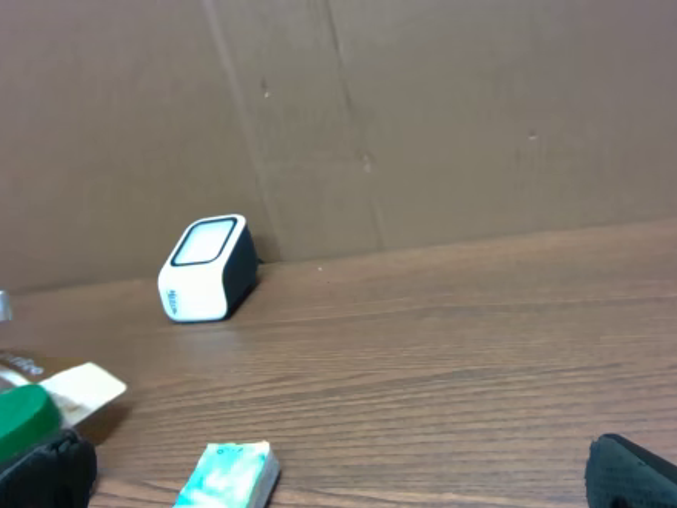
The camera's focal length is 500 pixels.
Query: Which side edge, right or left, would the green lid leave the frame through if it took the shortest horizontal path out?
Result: left
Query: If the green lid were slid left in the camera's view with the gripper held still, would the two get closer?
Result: no
